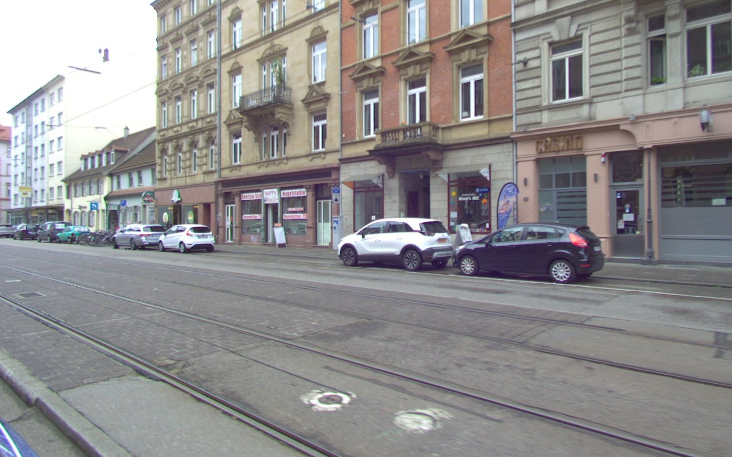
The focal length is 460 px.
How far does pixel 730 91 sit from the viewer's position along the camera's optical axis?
12.2m

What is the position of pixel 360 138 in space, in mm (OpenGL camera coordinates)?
(-267, 4114, -21448)

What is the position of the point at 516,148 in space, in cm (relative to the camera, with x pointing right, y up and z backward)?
(541, 278, -1630)

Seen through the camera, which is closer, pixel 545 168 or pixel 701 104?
pixel 701 104

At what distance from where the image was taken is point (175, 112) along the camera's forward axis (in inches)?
1359

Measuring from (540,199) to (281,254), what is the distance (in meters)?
11.3

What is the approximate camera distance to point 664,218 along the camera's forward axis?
44.7 feet

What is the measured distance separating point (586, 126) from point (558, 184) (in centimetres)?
205

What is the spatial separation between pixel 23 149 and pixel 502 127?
239 ft

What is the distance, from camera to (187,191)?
107ft

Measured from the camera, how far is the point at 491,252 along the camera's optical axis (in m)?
12.0

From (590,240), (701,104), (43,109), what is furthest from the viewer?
(43,109)

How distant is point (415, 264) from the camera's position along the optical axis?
13.8 m

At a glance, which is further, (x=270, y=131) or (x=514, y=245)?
(x=270, y=131)

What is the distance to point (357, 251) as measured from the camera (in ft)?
50.4

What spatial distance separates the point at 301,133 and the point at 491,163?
1140 cm

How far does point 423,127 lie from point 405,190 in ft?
10.1

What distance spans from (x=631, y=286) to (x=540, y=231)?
326cm

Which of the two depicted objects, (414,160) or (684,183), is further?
(414,160)

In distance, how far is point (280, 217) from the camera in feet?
84.4

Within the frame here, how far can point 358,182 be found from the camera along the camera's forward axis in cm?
2202

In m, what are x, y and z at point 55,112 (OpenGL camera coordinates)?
(-37.00, 13.53, -54.92)

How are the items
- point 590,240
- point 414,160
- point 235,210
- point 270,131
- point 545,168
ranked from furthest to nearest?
1. point 235,210
2. point 270,131
3. point 414,160
4. point 545,168
5. point 590,240
